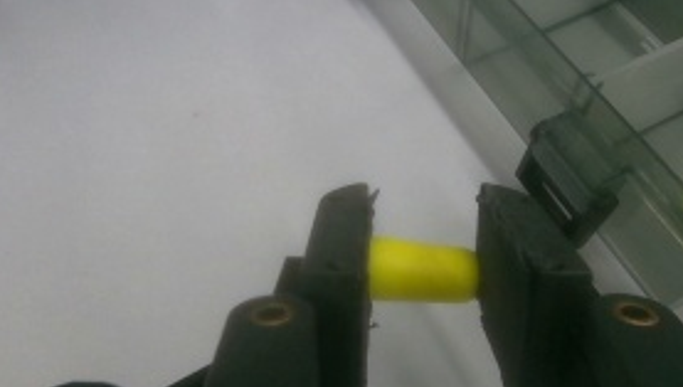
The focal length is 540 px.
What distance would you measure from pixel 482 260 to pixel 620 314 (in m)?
0.03

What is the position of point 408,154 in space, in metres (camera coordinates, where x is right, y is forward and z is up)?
(0.020, 0.162, 0.012)

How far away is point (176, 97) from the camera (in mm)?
181

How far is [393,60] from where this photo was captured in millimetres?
180

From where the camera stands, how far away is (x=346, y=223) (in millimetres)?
88

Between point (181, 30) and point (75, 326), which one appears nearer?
point (75, 326)

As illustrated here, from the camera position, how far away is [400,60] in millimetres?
180

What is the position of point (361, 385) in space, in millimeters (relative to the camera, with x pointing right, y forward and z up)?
(3, 76, -27)

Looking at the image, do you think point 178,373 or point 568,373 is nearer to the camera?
point 568,373

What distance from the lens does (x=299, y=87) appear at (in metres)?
0.18

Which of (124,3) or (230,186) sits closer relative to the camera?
(230,186)

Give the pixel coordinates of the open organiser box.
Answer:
[644,55]

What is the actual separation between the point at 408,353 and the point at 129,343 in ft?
0.24

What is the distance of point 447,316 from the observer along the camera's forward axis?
0.14 m

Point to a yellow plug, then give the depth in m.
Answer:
[422, 269], 0.095 m

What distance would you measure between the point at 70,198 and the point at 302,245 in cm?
7.3

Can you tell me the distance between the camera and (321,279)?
0.243 ft

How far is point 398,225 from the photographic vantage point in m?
0.15

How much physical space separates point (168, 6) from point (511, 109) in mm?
131
